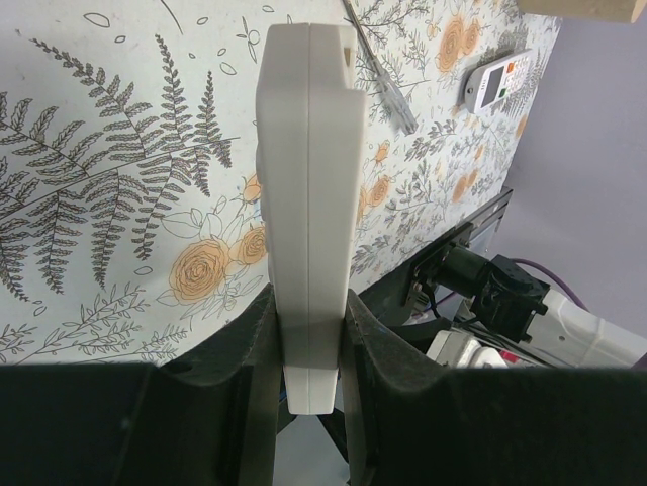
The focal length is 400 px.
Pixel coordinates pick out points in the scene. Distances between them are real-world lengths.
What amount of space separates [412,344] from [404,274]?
19.1 cm

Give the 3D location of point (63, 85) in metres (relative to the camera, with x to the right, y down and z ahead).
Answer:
(-0.089, -0.057, 0.138)

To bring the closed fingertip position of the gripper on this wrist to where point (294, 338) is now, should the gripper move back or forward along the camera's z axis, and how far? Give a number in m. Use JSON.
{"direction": "back", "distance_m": 0.034}

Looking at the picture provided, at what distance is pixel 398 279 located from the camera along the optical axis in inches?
19.37

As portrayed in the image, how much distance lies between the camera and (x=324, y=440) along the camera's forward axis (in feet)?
1.732

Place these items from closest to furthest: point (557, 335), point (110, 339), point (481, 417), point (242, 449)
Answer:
point (481, 417) < point (242, 449) < point (110, 339) < point (557, 335)

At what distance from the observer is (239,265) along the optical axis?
249mm

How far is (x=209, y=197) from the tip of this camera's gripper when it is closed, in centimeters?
9.2

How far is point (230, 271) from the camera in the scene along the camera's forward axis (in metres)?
0.246

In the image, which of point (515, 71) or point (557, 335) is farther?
point (557, 335)

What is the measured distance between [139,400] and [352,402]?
0.234ft

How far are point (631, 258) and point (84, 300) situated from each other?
2.678 ft

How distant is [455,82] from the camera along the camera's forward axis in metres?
0.382

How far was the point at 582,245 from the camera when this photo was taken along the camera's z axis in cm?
71.8

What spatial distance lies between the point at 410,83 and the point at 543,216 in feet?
1.822

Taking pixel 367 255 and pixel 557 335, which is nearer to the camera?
pixel 367 255

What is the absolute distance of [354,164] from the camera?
0.068 m

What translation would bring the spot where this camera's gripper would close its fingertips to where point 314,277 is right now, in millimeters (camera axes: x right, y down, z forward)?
(1, -11, -57)

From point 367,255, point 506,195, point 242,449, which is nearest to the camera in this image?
point 242,449

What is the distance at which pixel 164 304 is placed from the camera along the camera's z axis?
21.5cm

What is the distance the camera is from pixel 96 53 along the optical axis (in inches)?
5.56

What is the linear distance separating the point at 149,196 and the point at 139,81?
0.050 metres

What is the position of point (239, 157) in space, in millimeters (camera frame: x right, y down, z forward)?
(-41, -48, 213)

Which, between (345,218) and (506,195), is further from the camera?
(506,195)

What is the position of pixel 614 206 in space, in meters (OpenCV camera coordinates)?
(0.504, -0.068, 0.661)

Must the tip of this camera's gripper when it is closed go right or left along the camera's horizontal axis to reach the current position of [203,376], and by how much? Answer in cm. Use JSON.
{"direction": "left", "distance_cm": 1.8}

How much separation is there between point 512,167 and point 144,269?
2.385 feet
